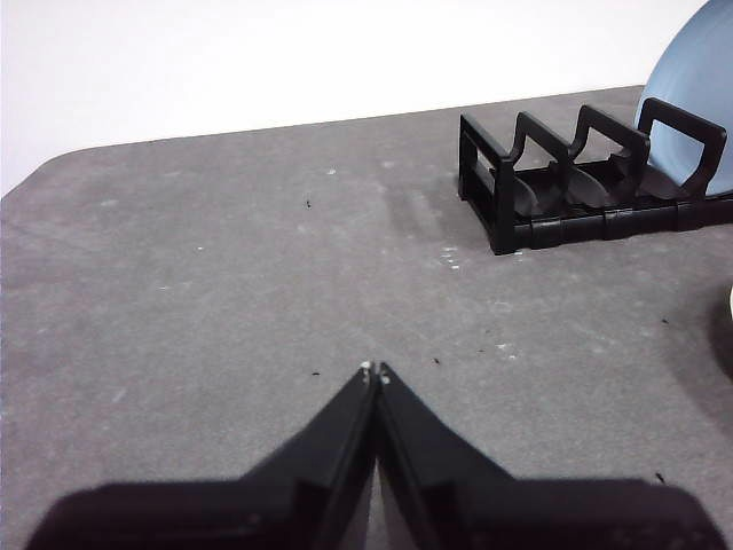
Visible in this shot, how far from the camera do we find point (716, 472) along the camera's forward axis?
0.776ft

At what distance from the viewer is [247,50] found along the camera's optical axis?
680mm

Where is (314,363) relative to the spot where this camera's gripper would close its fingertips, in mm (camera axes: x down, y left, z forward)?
(26, 37, 182)

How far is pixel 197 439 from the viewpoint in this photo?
0.894 ft

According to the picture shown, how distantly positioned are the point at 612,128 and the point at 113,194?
491 millimetres

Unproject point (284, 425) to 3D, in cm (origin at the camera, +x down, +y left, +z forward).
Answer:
(7.9, 4.8, 27.6)

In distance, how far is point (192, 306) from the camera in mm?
374

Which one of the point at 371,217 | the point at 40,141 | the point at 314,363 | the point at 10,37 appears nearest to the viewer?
the point at 314,363

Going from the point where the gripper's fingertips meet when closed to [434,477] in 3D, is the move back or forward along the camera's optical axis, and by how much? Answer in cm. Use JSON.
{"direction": "back", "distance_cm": 5.4}

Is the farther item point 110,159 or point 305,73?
point 305,73

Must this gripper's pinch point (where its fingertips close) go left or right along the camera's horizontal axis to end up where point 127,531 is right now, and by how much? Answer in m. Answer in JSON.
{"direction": "left", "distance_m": 0.024}

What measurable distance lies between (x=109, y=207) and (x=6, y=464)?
32.0 centimetres

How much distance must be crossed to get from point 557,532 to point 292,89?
0.728m

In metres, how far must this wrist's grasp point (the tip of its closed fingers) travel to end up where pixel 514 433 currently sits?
0.156

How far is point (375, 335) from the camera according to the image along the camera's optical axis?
0.333m

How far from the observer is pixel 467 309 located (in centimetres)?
34.8

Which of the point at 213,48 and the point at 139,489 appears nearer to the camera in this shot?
the point at 139,489

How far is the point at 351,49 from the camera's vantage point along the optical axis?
697 millimetres

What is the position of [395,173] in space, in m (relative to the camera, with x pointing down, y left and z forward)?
(-0.109, -0.022, 0.554)

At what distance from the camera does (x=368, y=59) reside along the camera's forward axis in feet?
2.317

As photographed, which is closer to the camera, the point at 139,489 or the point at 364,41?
the point at 139,489

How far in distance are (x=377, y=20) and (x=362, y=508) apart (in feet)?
2.268

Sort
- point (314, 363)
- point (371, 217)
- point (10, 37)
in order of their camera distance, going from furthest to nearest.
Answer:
point (10, 37) → point (371, 217) → point (314, 363)

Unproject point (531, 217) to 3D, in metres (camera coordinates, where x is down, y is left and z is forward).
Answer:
(-0.046, -0.122, 0.404)

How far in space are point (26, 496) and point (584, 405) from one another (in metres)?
0.281

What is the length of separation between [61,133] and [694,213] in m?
0.739

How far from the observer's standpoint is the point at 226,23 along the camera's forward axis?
660 millimetres
